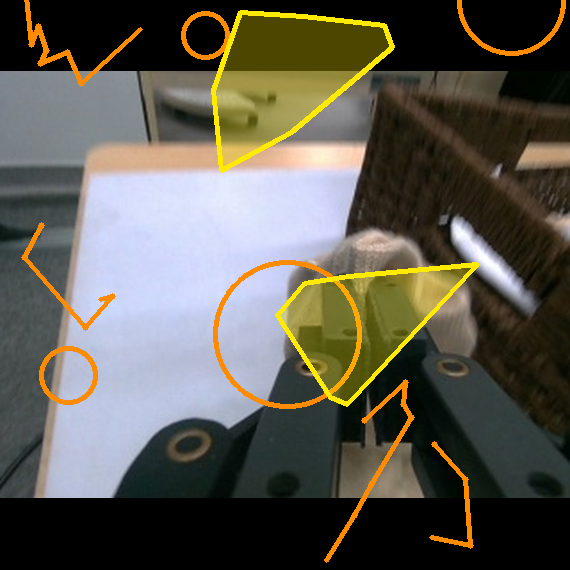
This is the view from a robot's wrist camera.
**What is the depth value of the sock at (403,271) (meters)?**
~0.123 meters

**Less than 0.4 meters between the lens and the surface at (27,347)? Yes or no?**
no

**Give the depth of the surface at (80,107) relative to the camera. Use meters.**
~1.261 meters

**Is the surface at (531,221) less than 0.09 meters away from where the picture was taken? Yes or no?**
no

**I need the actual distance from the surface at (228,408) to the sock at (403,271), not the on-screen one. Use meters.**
~0.133 meters

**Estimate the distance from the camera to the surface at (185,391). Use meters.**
~0.217 meters

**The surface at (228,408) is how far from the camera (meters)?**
~0.212 meters

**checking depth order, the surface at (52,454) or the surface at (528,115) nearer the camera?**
the surface at (52,454)

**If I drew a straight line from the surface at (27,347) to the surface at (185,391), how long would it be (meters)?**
~0.931 meters

